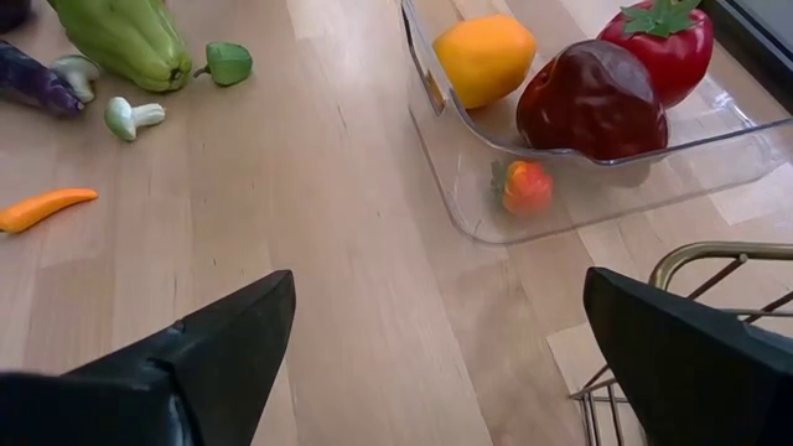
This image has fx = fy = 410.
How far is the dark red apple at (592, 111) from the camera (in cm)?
23.5
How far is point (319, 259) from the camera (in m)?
0.248
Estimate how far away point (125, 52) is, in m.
0.285
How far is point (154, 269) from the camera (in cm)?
24.6
